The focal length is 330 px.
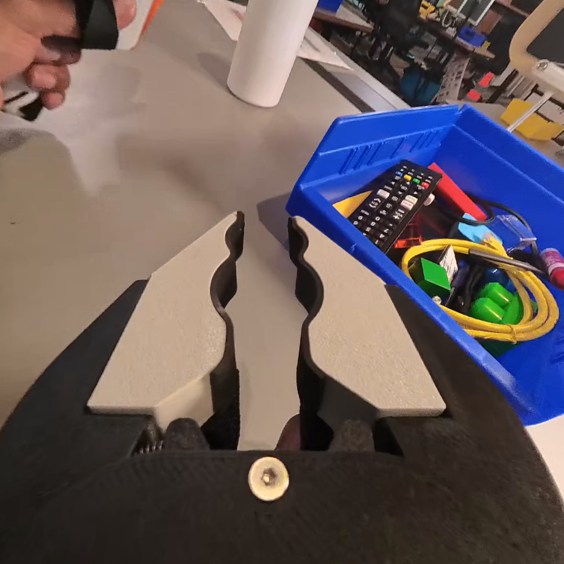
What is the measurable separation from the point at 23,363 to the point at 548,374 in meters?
0.294

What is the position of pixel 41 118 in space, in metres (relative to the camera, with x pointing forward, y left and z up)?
(0.252, 0.197, 0.136)

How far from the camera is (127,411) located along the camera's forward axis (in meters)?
0.065

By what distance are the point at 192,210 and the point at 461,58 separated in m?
4.545

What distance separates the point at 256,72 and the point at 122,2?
0.207 m

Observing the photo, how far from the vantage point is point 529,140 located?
65.23 inches

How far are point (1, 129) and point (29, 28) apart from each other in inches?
3.98

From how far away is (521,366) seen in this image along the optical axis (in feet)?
0.820

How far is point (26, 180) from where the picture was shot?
0.214m

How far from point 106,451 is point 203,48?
55.2cm

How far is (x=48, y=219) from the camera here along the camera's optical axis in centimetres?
20.5

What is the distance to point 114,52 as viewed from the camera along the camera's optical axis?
0.355 m

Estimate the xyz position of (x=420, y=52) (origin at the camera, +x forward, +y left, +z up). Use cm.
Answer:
(393.6, -170.9, 288.6)

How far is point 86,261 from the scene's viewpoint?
0.656ft

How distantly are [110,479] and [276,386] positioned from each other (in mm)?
156

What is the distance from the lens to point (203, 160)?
11.83 inches

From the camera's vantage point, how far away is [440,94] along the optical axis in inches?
150.50

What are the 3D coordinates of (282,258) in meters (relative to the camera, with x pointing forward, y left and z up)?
(0.267, 0.001, 0.022)
